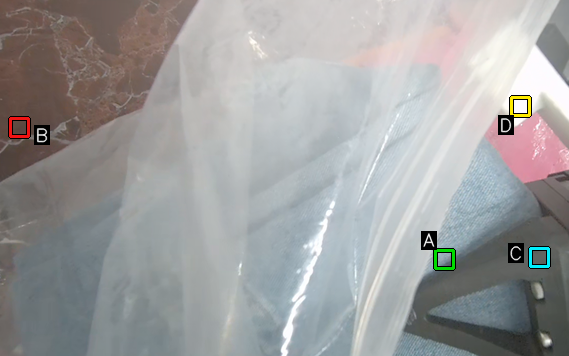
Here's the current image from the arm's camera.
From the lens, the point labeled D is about 10.9 centimeters away.
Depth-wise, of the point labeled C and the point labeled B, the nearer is the point labeled C.
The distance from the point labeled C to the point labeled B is 34.7 centimeters.
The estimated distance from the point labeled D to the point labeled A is 6.4 centimeters.
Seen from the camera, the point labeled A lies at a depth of 13.5 centimeters.
